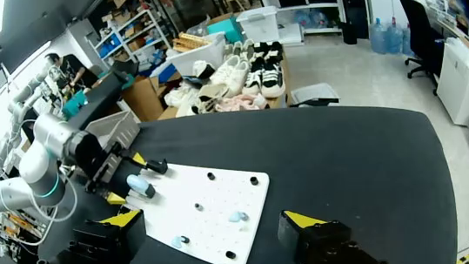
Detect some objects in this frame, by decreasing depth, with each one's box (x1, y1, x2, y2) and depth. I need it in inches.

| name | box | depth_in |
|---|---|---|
| cardboard box | [128, 37, 145, 51] | 130.0 |
| cardboard box | [124, 24, 144, 38] | 116.8 |
| cardboard box | [113, 11, 131, 26] | 113.2 |
| cardboard box | [122, 78, 164, 121] | 63.2 |
| white plastic bin | [237, 6, 279, 42] | 42.6 |
| white plastic bin | [166, 32, 225, 76] | 42.6 |
| white sneaker | [210, 56, 240, 85] | 37.4 |
| white sneaker | [225, 61, 250, 98] | 36.0 |
| black sneaker | [261, 61, 285, 98] | 30.8 |
| white plastic basket | [85, 112, 139, 183] | 20.1 |

